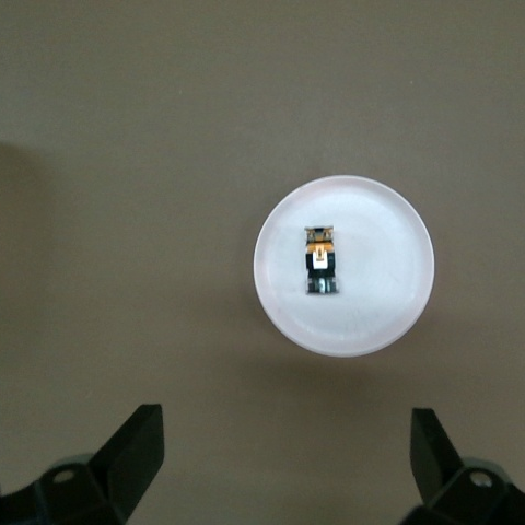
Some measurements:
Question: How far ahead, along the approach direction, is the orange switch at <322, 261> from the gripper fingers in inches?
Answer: 10.6 inches

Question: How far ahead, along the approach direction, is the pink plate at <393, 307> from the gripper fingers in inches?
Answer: 11.1 inches

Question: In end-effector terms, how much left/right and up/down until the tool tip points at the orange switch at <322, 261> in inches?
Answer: right by 0.7 inches, up by 1.2 inches

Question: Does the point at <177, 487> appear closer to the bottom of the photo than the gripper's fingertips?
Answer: yes

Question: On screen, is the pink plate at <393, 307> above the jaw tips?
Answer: yes

